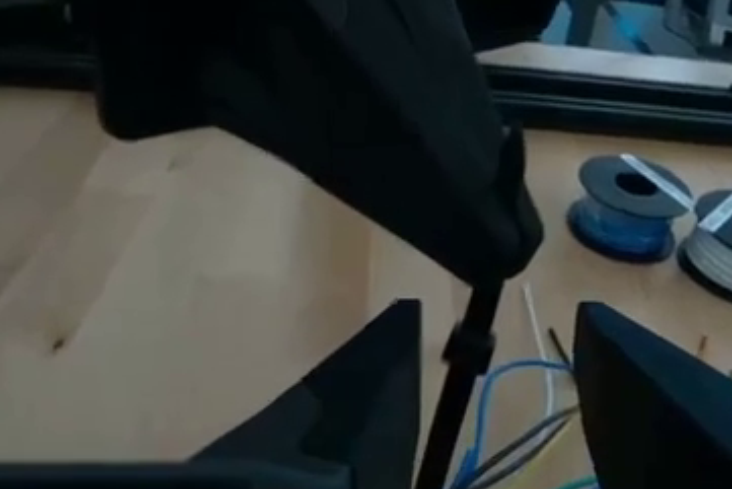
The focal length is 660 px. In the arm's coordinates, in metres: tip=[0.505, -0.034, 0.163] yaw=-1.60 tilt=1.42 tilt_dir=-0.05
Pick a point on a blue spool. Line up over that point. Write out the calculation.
Blue spool: at (621, 218)
Where the gripper would land: (499, 327)
Gap right in the image ~ 0.108 m
Gap up in the image ~ 0.241 m
Image right, in the arm's axes = (cos(yaw), sin(yaw)) = (cos(-1.60), sin(-1.60)) = (-0.029, -1.000)
Image up, in the arm's axes = (-sin(yaw), cos(yaw)) = (1.000, -0.029)
Move = gap right * image right + gap up * image up = 0.108 * (-0.029, -1.000) + 0.241 * (1.000, -0.029) = (0.238, -0.115) m
Goal = tip + move = (0.505, -0.034) + (0.238, -0.115) = (0.743, -0.149) m
Distance to move = sqrt(0.238**2 + (-0.115)**2) = 0.264 m
Lined up before the move (within 0.02 m)? 0.264 >= 0.02, so no
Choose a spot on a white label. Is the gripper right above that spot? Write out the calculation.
White label: at (635, 163)
Where the gripper would land: (499, 327)
Gap right in the image ~ 0.124 m
Gap up in the image ~ 0.287 m
Image right, in the arm's axes = (cos(yaw), sin(yaw)) = (cos(-1.60), sin(-1.60)) = (-0.029, -1.000)
Image up, in the arm's axes = (-sin(yaw), cos(yaw)) = (1.000, -0.029)
Move = gap right * image right + gap up * image up = 0.124 * (-0.029, -1.000) + 0.287 * (1.000, -0.029) = (0.283, -0.132) m
Goal = tip + move = (0.505, -0.034) + (0.283, -0.132) = (0.788, -0.166) m
Distance to move = sqrt(0.283**2 + (-0.132)**2) = 0.312 m
Lined up (within 0.02 m)? 0.312 >= 0.02, so no
